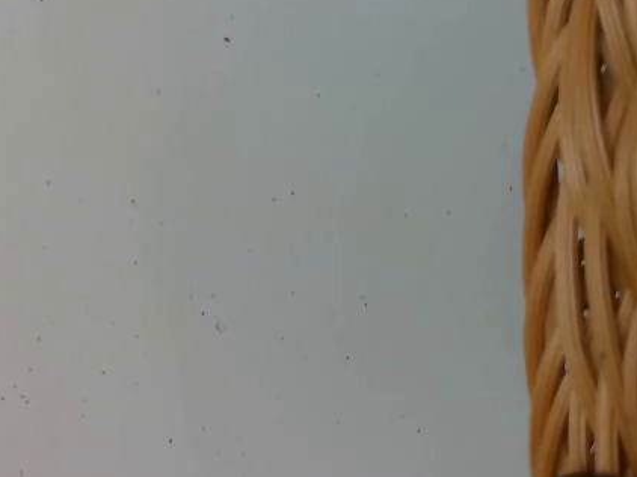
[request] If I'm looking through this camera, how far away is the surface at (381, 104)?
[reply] 11.0 inches, roughly.
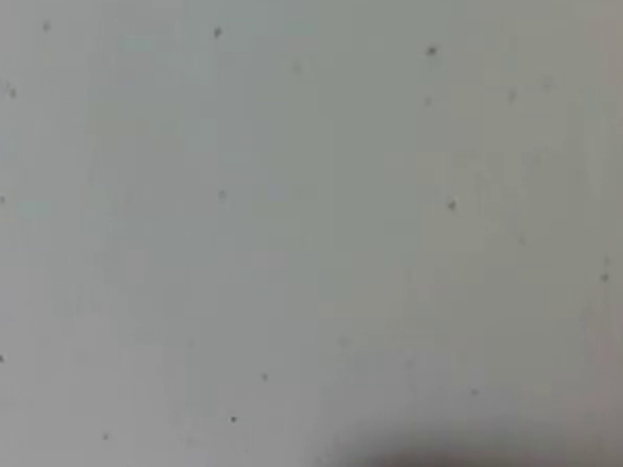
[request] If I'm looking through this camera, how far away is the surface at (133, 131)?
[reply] 5.0 inches, roughly.
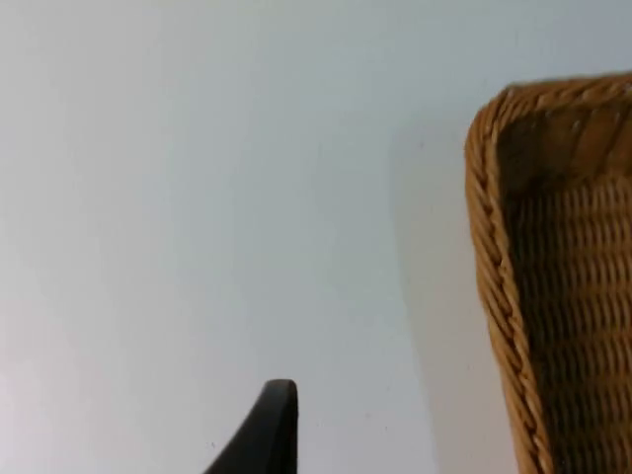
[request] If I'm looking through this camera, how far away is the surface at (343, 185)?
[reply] 13.5 inches, roughly.
